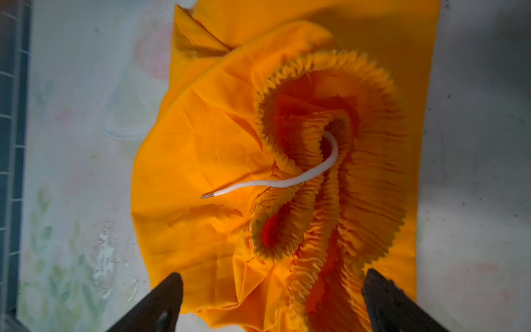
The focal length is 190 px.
How far from the tips of my gripper is the orange cloth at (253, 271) (cm)? Round it.
Answer:
8
